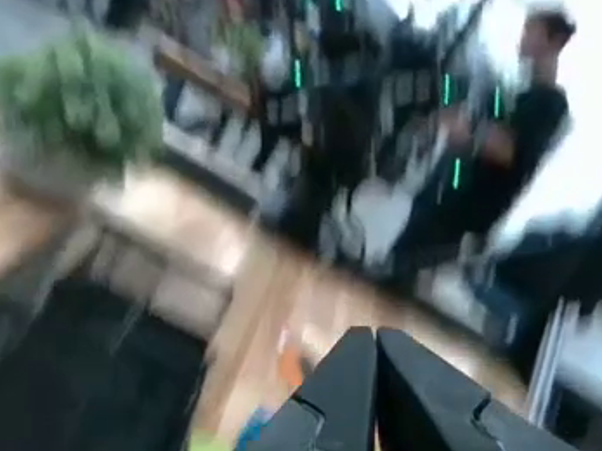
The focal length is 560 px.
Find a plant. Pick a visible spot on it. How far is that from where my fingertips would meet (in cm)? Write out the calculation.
Where the fingertips would meet: pixel (385, 356), depth ≈ 11.0 cm
Plant: pixel (73, 96), depth ≈ 43.5 cm
Ahead = object depth - fingertip depth = 43.5 - 11.0 = 32.5 cm
Right of the fingertips ≈ -21.2 cm
Down from the fingertips ≈ -14.5 cm
Straight-line distance = sqrt(ahead^2 + right^2 + down^2) = sqrt(32.5^2 + (-21.2)^2 + (-14.5)^2) = 41.4 cm
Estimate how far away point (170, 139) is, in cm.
80.8
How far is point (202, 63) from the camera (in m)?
1.797
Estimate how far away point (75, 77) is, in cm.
43.8
